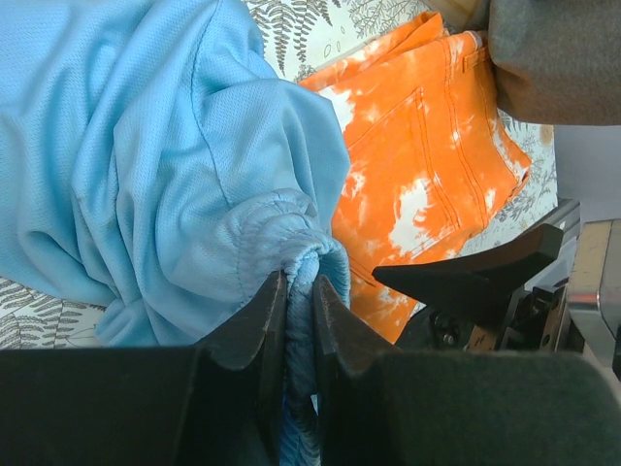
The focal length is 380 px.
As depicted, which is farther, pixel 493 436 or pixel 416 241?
pixel 416 241

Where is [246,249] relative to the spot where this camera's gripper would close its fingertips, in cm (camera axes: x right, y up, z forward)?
(-2.2, 1.3, 1.0)

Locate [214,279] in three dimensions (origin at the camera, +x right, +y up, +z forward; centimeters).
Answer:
(-4.2, -2.0, 18.2)

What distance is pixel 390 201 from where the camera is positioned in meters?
0.352

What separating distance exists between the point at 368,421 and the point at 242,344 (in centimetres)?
4.0

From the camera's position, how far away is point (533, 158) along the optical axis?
0.539 meters

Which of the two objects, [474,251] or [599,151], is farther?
[599,151]

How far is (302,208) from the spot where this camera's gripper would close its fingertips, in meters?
0.040

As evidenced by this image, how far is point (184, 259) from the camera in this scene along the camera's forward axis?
19.0cm

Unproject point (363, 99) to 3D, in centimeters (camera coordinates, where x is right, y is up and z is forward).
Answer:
(4.8, 10.9, 30.1)

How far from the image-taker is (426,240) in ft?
1.227

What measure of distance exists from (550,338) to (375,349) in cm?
14.2

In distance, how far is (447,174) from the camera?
0.383 m

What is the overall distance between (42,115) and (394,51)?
0.920 ft

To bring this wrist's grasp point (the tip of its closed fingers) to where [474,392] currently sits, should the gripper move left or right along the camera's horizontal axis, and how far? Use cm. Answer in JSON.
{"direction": "right", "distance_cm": 1.6}

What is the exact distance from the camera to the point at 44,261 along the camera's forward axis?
209 mm

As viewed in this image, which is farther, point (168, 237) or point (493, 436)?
point (168, 237)

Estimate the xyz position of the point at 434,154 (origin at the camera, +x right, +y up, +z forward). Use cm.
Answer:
(12.9, 8.0, 37.2)

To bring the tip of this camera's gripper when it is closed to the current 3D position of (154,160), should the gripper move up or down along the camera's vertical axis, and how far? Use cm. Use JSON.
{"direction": "up", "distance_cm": 5.8}

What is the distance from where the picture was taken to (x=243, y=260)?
0.525 ft

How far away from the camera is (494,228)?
504 millimetres

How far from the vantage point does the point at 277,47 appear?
298 mm

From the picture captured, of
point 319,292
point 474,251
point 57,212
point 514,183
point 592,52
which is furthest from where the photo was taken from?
point 474,251

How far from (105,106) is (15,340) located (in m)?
0.150

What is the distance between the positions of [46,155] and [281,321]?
0.163 meters

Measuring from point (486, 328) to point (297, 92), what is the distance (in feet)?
0.622

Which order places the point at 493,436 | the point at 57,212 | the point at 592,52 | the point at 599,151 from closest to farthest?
1. the point at 493,436
2. the point at 57,212
3. the point at 592,52
4. the point at 599,151
